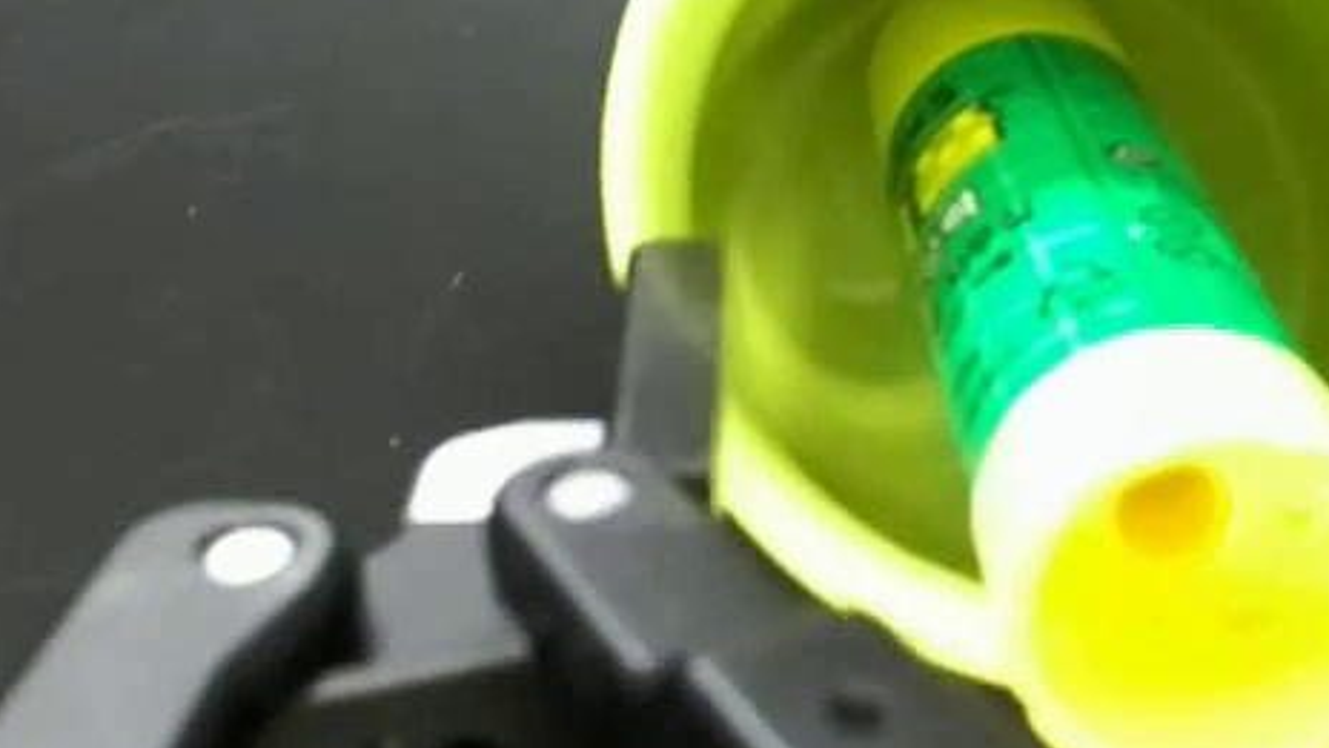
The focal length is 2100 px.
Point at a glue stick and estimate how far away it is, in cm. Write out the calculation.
Pixel: (1195, 545)
Opposite edges: (953, 414), (1288, 336)
Size in the image = sqrt((1288 - 953)**2 + (414 - 336)**2) = 344 px
Physical size ~ 2.7 cm
Depth = focal length * physical size / size in the image = 2100 * 2.7 / 344 = 16.5 cm
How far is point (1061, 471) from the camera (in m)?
0.148
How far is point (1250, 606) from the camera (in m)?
0.153
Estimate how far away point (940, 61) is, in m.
0.220
